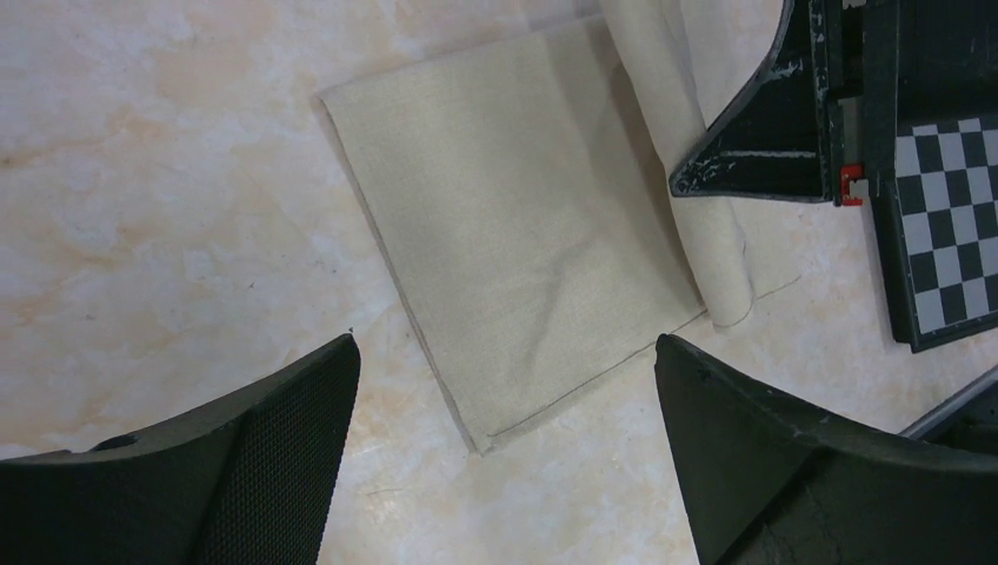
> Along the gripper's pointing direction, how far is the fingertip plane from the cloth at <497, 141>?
20.7 cm
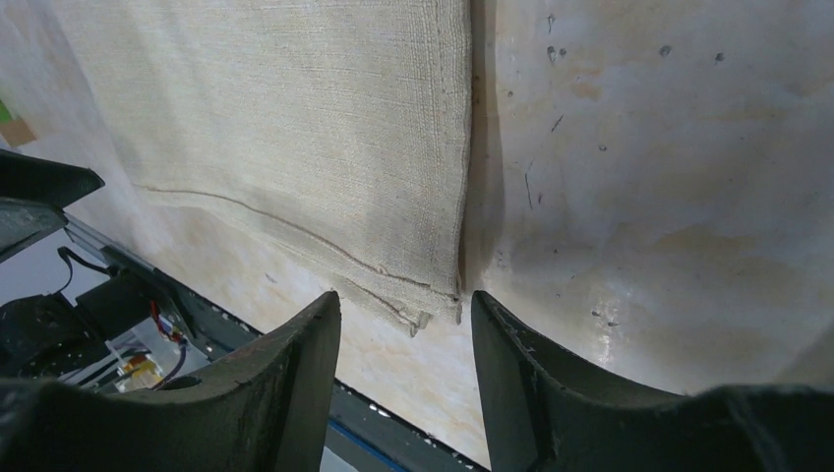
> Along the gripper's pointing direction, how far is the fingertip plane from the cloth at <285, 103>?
7.1 cm
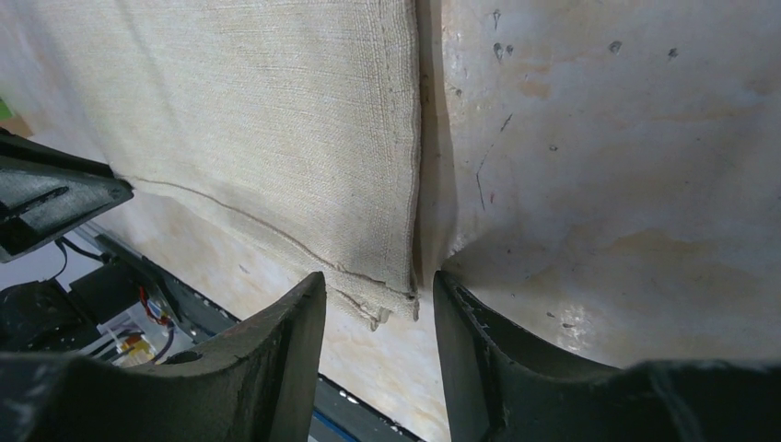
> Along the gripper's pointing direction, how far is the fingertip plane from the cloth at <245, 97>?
7.0 cm
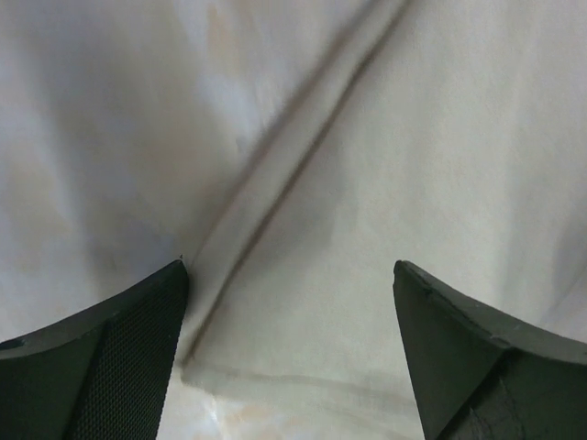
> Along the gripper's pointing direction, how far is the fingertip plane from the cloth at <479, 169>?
7.2 cm
